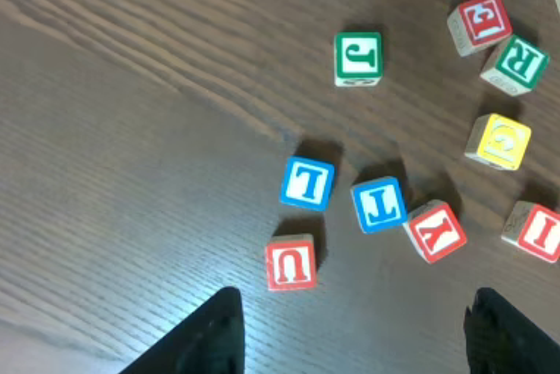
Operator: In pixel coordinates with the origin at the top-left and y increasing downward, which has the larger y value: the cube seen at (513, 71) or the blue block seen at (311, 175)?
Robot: The blue block
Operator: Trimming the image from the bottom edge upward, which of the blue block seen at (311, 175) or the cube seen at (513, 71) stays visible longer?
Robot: The cube
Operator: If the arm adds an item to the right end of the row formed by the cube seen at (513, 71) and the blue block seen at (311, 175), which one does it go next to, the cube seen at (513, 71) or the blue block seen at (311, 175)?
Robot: The cube
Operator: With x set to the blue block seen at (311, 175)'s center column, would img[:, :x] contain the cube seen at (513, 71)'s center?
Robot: No
